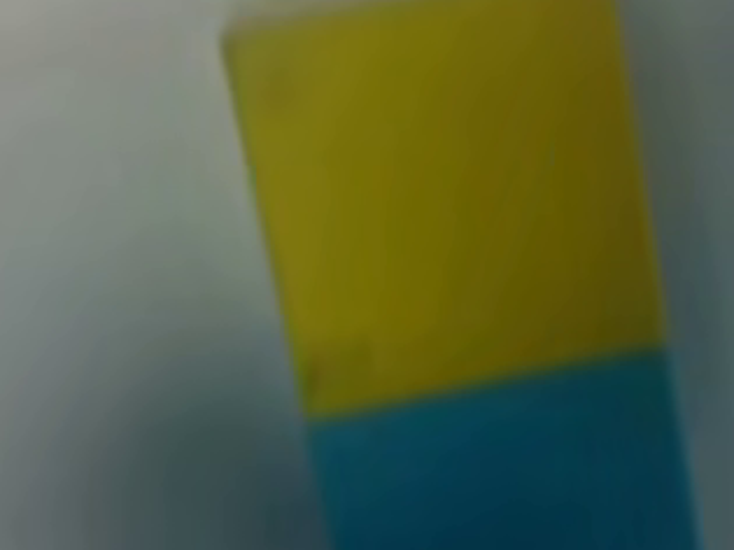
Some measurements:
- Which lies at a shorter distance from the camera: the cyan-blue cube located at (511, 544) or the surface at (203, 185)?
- the cyan-blue cube located at (511, 544)
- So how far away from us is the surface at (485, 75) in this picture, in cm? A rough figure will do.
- 15 centimeters
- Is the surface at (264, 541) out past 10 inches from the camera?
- no
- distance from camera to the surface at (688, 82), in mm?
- 188 millimeters
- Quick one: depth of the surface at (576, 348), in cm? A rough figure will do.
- 15 centimeters
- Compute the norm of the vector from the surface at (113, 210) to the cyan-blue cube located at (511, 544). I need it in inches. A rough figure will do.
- 3 inches
